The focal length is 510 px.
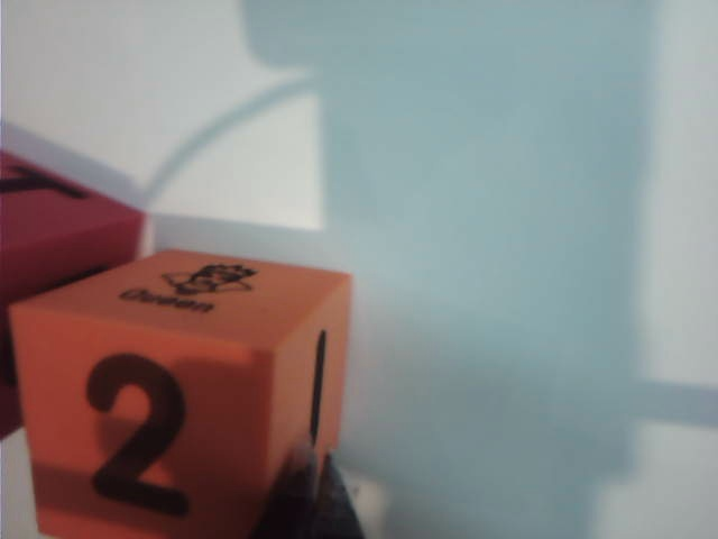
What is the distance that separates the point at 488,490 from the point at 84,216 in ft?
0.417

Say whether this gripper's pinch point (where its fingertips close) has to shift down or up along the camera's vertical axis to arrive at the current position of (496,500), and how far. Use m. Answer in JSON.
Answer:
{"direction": "down", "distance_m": 0.027}

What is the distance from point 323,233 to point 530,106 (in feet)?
0.191

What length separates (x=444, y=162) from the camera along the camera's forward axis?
0.123 metres

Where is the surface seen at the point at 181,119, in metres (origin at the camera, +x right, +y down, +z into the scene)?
(-0.047, -0.038, 0.132)

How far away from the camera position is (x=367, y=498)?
151 millimetres

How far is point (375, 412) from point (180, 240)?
0.237ft

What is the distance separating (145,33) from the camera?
0.419 feet

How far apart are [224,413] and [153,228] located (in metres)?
0.072

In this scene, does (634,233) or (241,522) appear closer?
(241,522)

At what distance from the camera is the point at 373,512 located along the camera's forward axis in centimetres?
15.1

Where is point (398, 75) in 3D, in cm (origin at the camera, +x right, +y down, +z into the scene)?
(0.8, -4.5, 12.0)

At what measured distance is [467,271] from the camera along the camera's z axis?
5.05 inches

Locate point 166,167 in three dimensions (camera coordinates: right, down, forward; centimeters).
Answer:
(-5.3, -2.7, 13.6)

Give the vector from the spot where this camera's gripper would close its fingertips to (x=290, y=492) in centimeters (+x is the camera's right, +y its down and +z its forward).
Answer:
(-0.5, 0.3, -0.4)

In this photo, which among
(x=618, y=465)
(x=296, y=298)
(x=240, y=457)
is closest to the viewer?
(x=240, y=457)

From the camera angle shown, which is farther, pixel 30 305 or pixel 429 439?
pixel 429 439

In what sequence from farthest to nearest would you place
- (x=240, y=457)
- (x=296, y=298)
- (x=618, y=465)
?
(x=618, y=465) > (x=296, y=298) > (x=240, y=457)

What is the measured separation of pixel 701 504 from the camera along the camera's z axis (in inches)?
5.19

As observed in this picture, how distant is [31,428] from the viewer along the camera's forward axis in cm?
9.8

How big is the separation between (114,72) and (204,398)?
0.092m

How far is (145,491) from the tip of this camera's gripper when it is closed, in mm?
33

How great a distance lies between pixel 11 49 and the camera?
0.135 m

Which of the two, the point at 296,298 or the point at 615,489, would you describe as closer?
the point at 296,298

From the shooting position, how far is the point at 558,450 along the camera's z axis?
5.34 inches

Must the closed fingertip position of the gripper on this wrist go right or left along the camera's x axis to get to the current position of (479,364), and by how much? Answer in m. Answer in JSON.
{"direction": "right", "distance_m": 0.039}

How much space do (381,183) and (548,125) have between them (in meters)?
0.041
